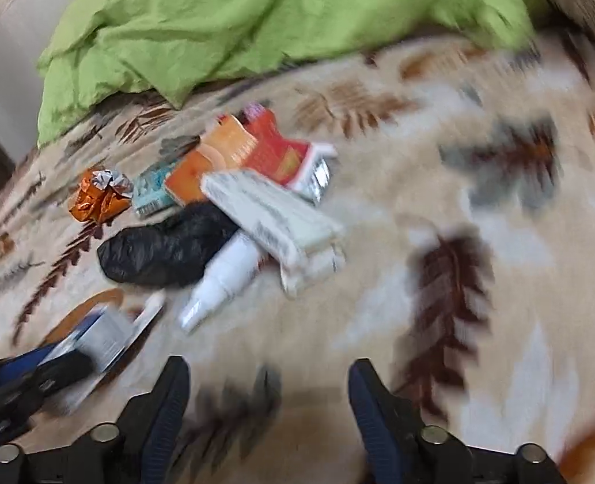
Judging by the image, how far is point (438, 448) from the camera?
0.069 metres

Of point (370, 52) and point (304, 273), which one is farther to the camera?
point (370, 52)

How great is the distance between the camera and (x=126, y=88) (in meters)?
0.540

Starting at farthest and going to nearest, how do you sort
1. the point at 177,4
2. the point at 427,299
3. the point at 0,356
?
1. the point at 177,4
2. the point at 0,356
3. the point at 427,299

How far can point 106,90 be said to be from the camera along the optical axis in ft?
1.769

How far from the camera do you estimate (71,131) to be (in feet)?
2.145

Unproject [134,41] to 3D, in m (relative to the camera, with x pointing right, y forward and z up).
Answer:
(-0.271, 0.496, 0.355)

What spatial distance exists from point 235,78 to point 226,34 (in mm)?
83

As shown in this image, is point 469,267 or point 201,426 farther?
point 469,267

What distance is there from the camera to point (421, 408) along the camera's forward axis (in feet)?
0.528

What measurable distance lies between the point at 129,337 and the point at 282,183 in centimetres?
17.5

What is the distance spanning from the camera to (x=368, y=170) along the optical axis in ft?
1.005

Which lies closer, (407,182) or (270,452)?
(270,452)

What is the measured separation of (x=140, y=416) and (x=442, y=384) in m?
0.151

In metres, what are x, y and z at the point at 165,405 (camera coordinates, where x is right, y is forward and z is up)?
(-0.036, 0.085, -0.044)

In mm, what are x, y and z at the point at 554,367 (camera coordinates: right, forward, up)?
(145, 149, -65)

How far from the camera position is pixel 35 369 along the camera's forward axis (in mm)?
152

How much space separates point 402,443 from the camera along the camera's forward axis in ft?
0.238

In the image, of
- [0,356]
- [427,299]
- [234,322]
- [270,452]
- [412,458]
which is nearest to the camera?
[412,458]

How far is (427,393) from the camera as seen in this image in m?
0.166

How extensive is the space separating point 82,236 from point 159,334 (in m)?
0.214

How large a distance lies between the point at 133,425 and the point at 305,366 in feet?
0.442

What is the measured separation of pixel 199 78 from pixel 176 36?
0.087 metres
